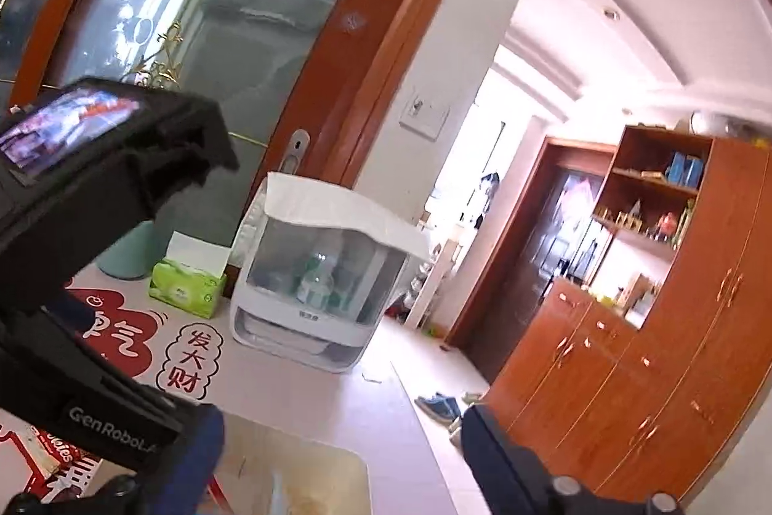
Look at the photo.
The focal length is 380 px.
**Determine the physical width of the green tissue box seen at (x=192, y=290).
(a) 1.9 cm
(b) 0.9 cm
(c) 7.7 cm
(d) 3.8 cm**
c

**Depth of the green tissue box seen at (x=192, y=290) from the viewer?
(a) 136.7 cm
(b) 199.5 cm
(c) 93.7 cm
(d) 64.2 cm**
d

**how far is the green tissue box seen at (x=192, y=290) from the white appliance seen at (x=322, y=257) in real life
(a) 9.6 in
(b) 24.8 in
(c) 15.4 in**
a

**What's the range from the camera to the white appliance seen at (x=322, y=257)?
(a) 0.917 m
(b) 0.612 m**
b

